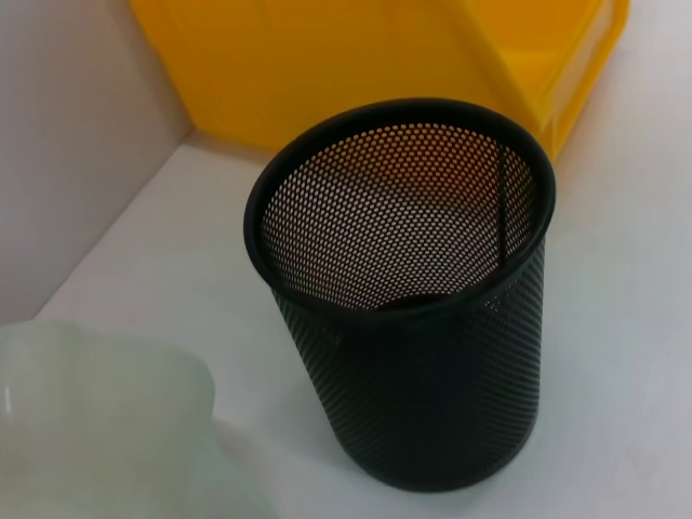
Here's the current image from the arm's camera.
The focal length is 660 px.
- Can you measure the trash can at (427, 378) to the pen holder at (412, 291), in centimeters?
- 9.4cm
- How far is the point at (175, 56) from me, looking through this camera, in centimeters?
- 33.4cm
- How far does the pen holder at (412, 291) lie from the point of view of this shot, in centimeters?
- 26.3cm
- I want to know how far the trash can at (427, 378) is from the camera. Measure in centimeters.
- 17.1cm
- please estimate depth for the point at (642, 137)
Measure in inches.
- 12.3in
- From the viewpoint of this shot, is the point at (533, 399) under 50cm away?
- Yes
